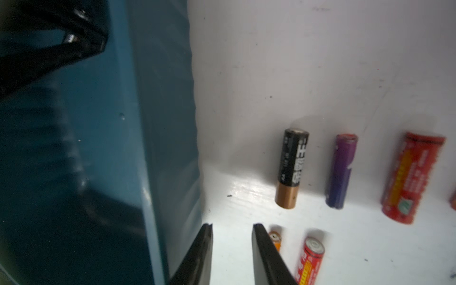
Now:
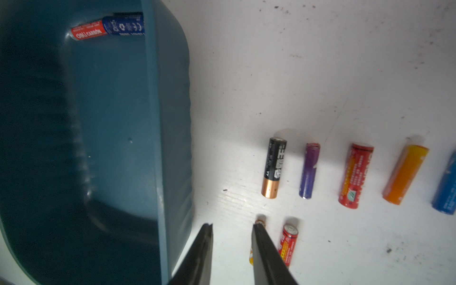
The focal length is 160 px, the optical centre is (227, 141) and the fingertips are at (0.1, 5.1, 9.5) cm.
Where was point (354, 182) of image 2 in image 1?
[411, 188]
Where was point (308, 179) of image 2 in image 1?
[339, 184]
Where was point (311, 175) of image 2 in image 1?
[343, 178]
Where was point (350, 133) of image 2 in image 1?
[403, 118]
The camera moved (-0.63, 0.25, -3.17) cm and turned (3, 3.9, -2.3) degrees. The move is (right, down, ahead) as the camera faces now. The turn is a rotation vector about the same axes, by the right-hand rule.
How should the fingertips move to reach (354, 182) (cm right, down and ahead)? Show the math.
In image 1: (411, 188)
Lens distortion: small
With the camera's turn undone = (411, 188) rotated by (-3, -3.9, 2.3) degrees = (388, 200)
Disparity in x = 388 − 354 = 34 px
Pixels from centre = 388 − 227 = 161 px
Depth = (focal length × move right − pixels from centre × move ahead) ÷ disparity = (160 × (-0.63) − 161 × (-3.17)) ÷ 34 = (-100.8 − (-510.37)) ÷ 34 = 409.57 ÷ 34 = 12.0 cm
Right of the camera ≈ 9.5 cm
Down from the camera ≈ 2.9 cm
Offset = (right, down, depth) − fingertips = (9.5, 2.9, 12.0) − (0.1, 5.1, 9.5) = (9.4, -2.2, 2.5) cm
Between the fingers? no
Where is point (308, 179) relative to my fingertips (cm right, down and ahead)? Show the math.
In image 1: (339, 184)
Lens distortion: small
With the camera's turn undone = (339, 184) rotated by (-3, -3.9, 2.3) degrees = (323, 195)
Disparity in y = 195 − 179 = 16 px
Pixels from centre = 195 − 141 = 54 px
Depth = (focal length × move down − pixels from centre × move ahead) ÷ disparity = (160 × 0.25 − 54 × (-3.17)) ÷ 16 = (40 − (-171.18)) ÷ 16 = 211.18 ÷ 16 = 13.2 cm
Right of the camera ≈ 6.6 cm
Down from the camera ≈ 2.9 cm
Offset = (right, down, depth) − fingertips = (6.6, 2.9, 13.2) − (0.1, 5.1, 9.5) = (6.5, -2.2, 3.7) cm
Between the fingers? no
